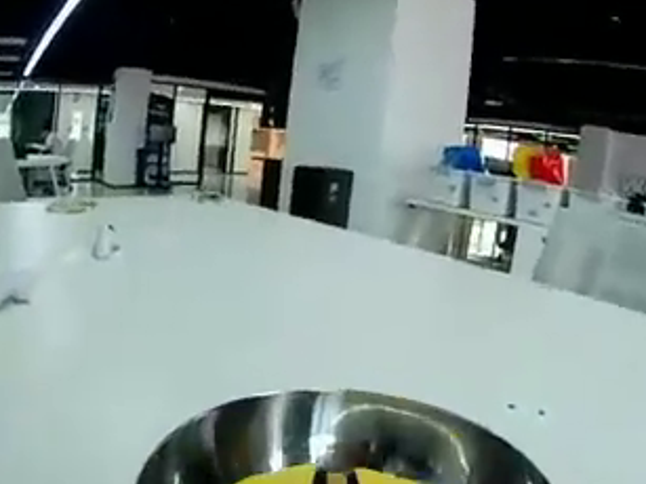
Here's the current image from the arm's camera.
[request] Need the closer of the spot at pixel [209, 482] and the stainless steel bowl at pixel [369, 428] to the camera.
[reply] Pretty sure it's the spot at pixel [209, 482].
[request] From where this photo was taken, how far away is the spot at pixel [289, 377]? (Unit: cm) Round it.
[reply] 46 cm.
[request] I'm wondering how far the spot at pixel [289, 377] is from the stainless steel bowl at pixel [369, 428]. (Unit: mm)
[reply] It's about 226 mm.
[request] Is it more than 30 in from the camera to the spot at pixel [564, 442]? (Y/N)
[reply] N
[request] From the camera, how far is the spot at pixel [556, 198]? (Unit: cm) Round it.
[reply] Estimated at 211 cm.
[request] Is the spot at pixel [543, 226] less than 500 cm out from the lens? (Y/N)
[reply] Y
